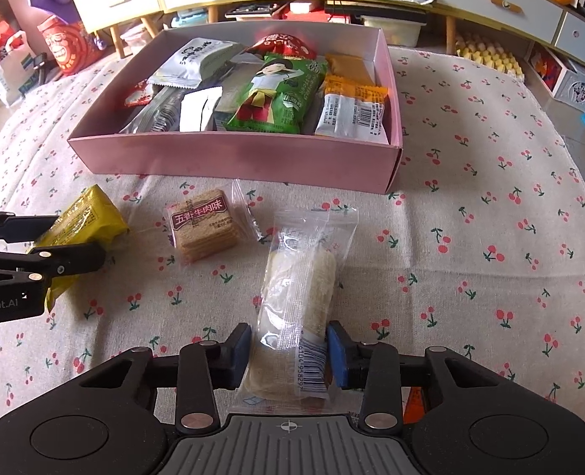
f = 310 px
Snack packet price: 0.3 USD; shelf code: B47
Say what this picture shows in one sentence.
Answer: Two black grippers are at packaged items on a floral tablecloth, with a pink box full of packets behind them.
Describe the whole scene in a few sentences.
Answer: A black gripper at the bottom of the view is positioned around a clear packet with pale contents on a tablecloth with a small floral print. Behind it, a pink box holds several colourful packets, and a small brown packet lies in front of the box. At the left, another black gripper is at a yellow packet, and assorted items are visible in the background.
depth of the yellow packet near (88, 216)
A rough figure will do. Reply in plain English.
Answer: I'd estimate 7 inches.
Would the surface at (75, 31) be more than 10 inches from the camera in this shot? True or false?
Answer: True
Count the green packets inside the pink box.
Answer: One green packet.
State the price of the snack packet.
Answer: The snack packet costs 0.3 USD.
